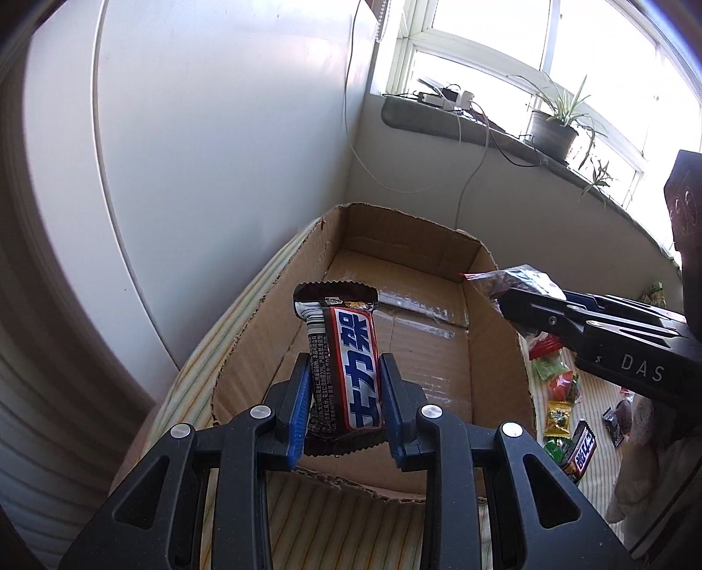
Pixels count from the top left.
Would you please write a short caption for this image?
A black gripper holds up a wrapped bar in a bright room with a window.

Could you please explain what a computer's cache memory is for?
Cache memory keeps frequently used data close to the processor so that it can be reached quickly.

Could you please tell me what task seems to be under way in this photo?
Grippers seem to be moving wrapped snacks between the striped surface and an open box.

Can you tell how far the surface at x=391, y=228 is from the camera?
About 29 cm

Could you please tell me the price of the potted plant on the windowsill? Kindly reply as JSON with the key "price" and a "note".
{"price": null, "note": "The photo does not show what the plant cost, so I can't tell."}

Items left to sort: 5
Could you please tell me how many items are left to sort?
5 items

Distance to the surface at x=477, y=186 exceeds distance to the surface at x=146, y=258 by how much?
About 44 cm

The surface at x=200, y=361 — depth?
About 18 cm

